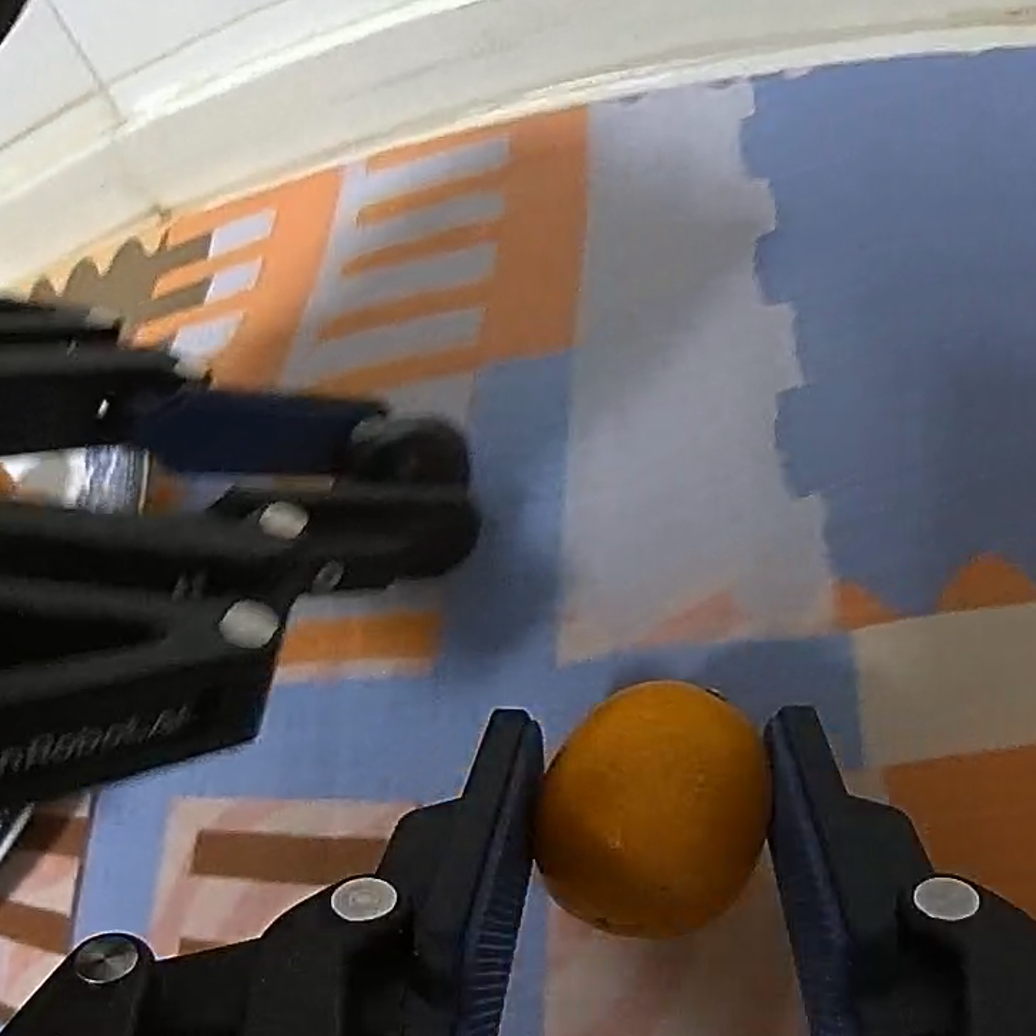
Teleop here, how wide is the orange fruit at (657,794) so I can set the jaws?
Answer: roughly 0.029 metres
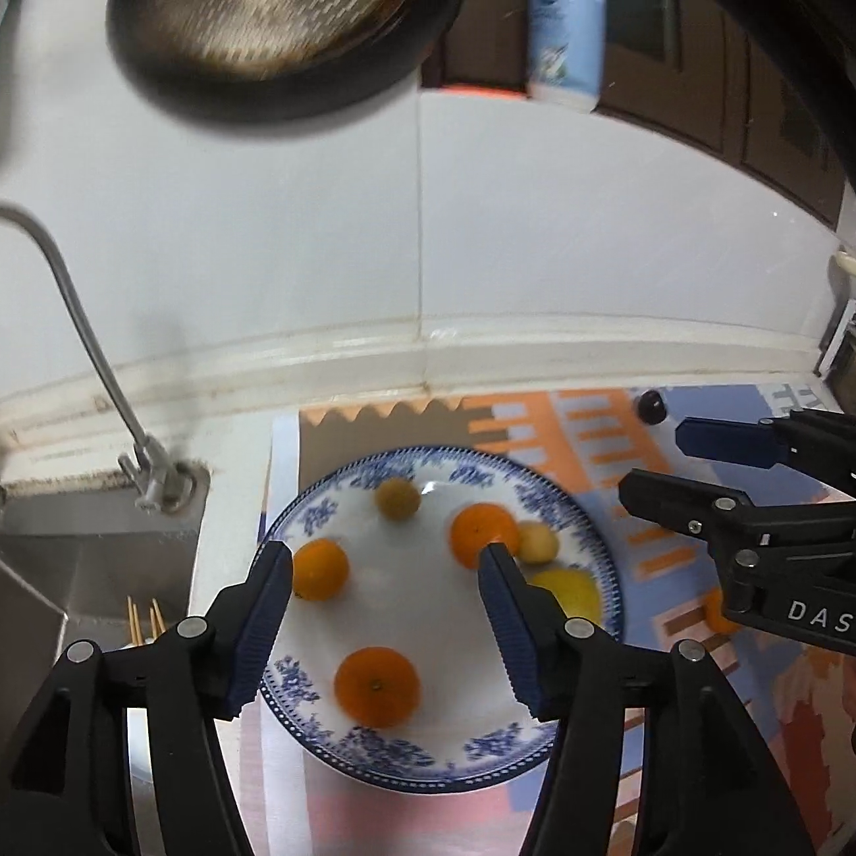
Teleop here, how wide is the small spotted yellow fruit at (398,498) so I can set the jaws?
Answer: roughly 0.028 metres
